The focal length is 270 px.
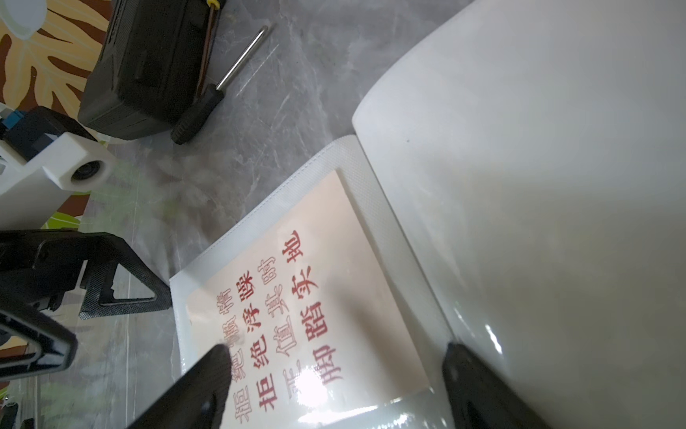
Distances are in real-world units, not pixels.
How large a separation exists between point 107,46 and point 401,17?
0.28m

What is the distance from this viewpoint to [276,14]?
0.538 ft

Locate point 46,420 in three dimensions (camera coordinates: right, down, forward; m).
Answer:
(-0.373, 0.241, 0.331)

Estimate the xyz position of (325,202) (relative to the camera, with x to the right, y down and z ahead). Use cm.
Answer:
(-0.8, -0.5, 11.7)

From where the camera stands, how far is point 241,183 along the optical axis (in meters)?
0.16

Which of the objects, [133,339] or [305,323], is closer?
[305,323]

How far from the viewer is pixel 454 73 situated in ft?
0.30

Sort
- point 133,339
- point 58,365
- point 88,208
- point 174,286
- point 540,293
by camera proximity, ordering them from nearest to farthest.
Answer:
point 540,293, point 58,365, point 174,286, point 133,339, point 88,208

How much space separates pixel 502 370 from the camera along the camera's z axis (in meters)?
0.07

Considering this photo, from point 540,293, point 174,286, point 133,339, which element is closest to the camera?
point 540,293

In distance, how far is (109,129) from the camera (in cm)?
24.7

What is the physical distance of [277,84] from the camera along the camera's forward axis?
154mm

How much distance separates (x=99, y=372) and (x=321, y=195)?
0.30 m

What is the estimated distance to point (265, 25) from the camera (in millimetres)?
167

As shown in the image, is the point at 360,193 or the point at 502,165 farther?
the point at 360,193

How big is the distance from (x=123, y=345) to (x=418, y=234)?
0.28 metres

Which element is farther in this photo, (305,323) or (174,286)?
(174,286)

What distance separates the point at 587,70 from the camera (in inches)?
2.83

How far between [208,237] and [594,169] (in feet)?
0.61

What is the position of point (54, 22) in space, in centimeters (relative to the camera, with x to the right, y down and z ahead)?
(-44.4, -27.5, 39.1)

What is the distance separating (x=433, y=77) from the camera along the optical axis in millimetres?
97

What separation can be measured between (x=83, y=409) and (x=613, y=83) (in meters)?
0.44

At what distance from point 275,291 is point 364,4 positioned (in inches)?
5.24
